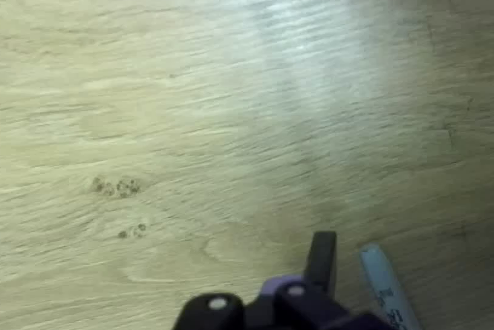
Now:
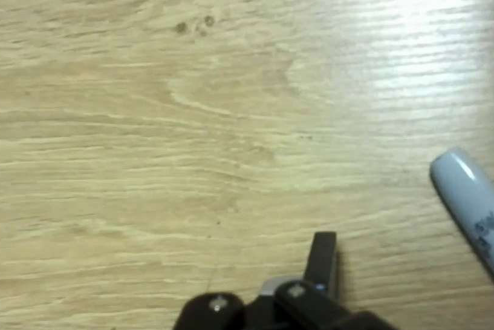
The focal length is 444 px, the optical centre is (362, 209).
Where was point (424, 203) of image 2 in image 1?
hidden
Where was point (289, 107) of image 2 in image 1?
[213, 269]
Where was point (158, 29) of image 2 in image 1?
[106, 238]
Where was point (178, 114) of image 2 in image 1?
[137, 287]
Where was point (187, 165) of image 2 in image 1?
[153, 317]
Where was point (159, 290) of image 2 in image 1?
out of view
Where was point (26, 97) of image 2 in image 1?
[16, 299]
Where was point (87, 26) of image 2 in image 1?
[50, 245]
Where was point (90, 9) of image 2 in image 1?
[48, 234]
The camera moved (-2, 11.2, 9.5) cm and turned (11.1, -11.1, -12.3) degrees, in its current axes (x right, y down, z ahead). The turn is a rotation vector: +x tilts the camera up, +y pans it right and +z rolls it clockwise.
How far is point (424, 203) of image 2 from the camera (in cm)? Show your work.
Match in image 1: hidden, so can't triangulate
Estimated depth ≈ 16.8 cm
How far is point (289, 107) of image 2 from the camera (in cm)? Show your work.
Match in image 1: (213, 269)
Lens distortion: small
Without the rotation = (213, 269) rotated by (-11.1, 11.1, 12.3) degrees = (281, 330)
Disparity in y = 330 − 107 = 223 px
Pixels from centre = 330 − 209 = 121 px
Depth = (focal length × move down − pixels from centre × move ahead) / disparity = (444 × 11.2 − 121 × 9.5) / 223 = (4972.8 − 1149.5) / 223 = 3823.3 / 223 = 17.1 cm
